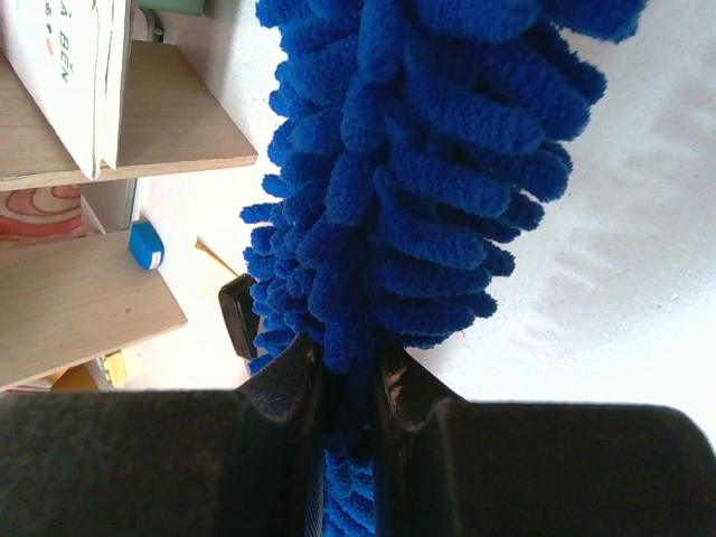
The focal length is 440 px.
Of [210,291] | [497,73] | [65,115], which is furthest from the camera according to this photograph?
[210,291]

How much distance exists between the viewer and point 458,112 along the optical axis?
3.24 inches

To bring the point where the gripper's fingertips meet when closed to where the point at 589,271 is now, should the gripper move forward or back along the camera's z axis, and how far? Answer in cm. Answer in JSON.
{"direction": "forward", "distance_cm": 6.3}

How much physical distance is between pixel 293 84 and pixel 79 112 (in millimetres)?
190

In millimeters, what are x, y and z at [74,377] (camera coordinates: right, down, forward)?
(-542, 200, 843)

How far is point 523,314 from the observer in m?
0.24

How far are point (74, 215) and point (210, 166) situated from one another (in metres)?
0.52

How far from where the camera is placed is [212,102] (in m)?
0.37

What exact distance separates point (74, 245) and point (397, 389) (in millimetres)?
536

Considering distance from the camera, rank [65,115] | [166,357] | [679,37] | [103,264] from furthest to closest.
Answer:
[166,357]
[103,264]
[65,115]
[679,37]

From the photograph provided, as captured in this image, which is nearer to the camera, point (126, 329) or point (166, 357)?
point (126, 329)

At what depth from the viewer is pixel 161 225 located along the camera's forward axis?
1.638ft

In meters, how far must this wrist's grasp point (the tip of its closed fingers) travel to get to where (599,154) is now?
0.14

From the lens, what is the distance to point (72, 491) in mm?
30

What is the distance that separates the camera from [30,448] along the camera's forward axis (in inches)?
1.25

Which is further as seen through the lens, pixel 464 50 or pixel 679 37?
pixel 679 37

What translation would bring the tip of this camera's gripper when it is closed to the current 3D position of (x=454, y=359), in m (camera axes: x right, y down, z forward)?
(0.063, 0.037, 0.128)

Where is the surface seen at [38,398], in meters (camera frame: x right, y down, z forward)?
(-0.025, 0.010, 0.034)

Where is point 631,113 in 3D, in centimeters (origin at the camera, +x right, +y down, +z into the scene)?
(11.6, -6.7, 18.5)

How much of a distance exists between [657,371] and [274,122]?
28.7 cm

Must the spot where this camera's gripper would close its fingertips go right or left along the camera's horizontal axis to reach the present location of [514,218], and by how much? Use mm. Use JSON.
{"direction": "right", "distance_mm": 37}

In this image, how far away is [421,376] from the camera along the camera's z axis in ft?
0.30

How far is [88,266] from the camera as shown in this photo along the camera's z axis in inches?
19.64

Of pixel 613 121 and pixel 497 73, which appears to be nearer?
pixel 497 73

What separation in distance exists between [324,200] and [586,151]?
0.16 metres

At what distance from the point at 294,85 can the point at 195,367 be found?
1.639ft

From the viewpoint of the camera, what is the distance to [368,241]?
101 mm
